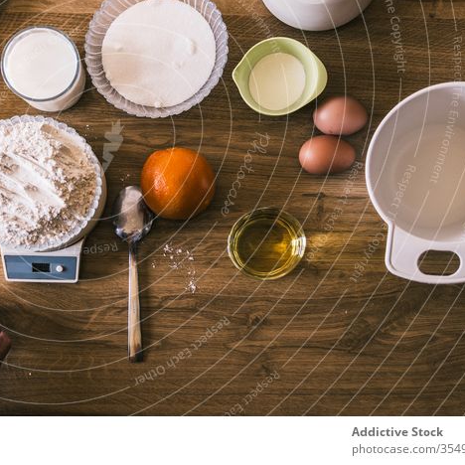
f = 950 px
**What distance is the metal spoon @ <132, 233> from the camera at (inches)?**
approximately 38.3 inches

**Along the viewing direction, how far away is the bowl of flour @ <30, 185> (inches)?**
approximately 36.1 inches

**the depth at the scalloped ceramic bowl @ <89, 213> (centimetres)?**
approximately 94.4 centimetres

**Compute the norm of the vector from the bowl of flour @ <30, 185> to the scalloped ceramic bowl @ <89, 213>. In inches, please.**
approximately 2.7 inches

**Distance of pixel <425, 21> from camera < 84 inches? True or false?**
true

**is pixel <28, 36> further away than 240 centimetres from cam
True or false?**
false

